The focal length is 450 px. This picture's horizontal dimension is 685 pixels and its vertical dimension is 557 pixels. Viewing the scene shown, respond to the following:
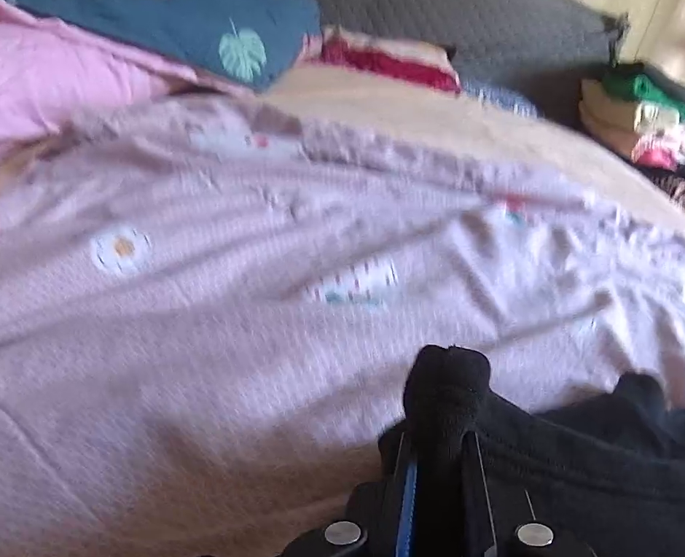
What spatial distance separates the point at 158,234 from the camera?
10.27 inches

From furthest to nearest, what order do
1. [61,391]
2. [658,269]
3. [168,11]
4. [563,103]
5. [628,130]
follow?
1. [563,103]
2. [628,130]
3. [168,11]
4. [658,269]
5. [61,391]

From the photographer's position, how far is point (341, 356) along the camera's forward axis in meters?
0.21

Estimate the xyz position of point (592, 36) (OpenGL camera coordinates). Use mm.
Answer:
(1010, 1118, -1543)

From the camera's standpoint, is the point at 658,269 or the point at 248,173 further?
the point at 658,269

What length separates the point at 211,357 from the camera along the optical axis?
18.7 centimetres

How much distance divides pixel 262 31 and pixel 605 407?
32.56 inches

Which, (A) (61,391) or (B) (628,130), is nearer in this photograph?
(A) (61,391)

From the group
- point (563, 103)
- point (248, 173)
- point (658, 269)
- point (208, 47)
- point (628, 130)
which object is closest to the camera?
point (248, 173)

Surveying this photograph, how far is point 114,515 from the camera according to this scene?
0.398 feet

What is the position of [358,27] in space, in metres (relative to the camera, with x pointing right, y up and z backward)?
(0.016, 1.004, -1.599)

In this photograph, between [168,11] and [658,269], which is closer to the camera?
[658,269]

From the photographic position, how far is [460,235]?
0.35m

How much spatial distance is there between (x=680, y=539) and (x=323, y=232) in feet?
0.91

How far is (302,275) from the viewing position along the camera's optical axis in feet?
0.84

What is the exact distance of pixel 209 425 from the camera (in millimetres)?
160

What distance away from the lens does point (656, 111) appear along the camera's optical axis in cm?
124.9

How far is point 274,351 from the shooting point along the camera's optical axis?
19.9 cm

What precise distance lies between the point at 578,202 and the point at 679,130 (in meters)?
1.26

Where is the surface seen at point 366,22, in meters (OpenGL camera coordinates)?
(0.043, 1.028, -1.593)

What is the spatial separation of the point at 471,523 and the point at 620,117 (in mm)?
1747

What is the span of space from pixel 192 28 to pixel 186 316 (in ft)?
2.01

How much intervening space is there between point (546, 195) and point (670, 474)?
370 mm
